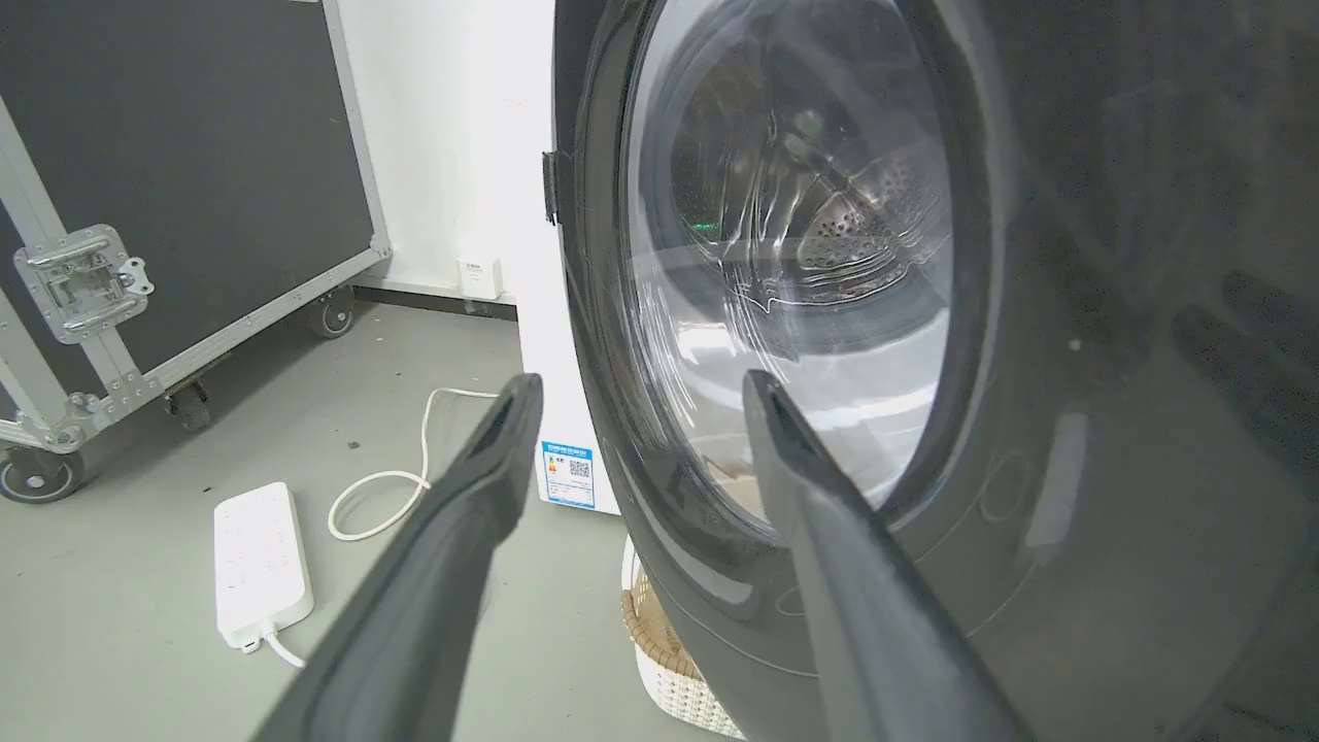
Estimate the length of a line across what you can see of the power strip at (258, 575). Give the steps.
True size ≈ 11.7 cm
Edge pixels: (215, 577), (307, 573)
Size in the image = √((307 − 215)² + (577 − 573)²) = 92 px
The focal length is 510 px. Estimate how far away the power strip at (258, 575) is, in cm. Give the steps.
Depth = focal length × true size / size in the image = 510 × 11.7 / 92 = 64.9 cm
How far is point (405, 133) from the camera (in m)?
1.058
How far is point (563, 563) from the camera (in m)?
0.657
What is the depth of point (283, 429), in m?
0.890
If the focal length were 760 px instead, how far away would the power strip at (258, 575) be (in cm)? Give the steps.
Depth = focal length × true size / size in the image = 760 × 11.7 / 92 = 96.7 cm
